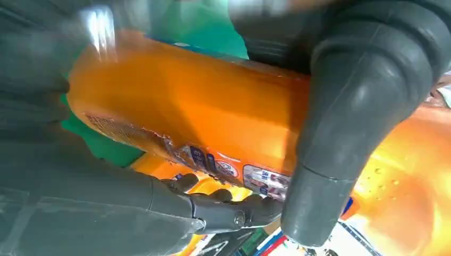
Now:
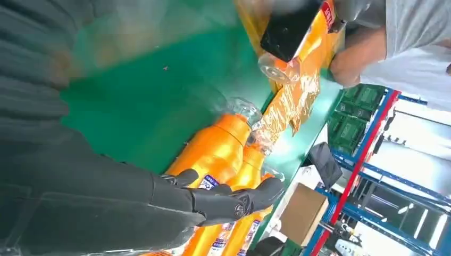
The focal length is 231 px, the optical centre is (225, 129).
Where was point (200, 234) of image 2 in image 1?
hidden
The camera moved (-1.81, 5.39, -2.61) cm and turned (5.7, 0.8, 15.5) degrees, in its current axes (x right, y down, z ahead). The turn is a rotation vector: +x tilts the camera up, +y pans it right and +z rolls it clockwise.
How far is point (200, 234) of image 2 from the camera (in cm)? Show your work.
Match in image 1: hidden, so can't triangulate
Estimated depth ~ 34.3 cm
